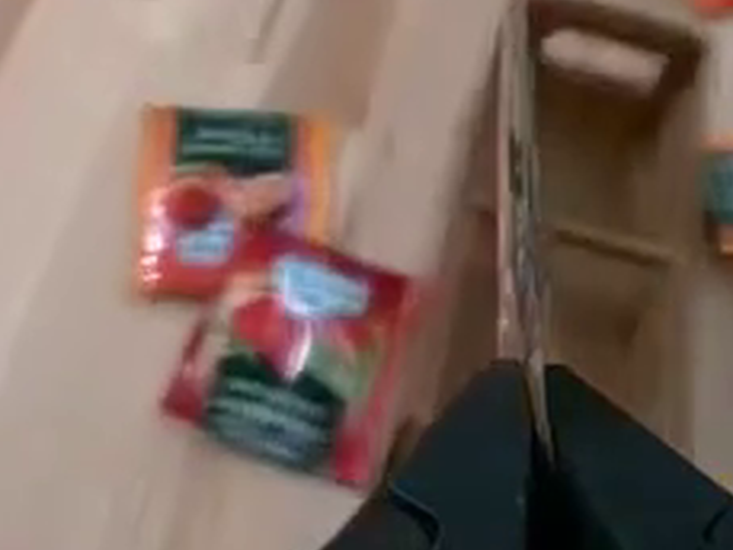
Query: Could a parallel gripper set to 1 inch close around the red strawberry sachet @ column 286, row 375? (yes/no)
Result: no
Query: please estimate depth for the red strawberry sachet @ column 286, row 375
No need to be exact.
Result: About 13 inches.
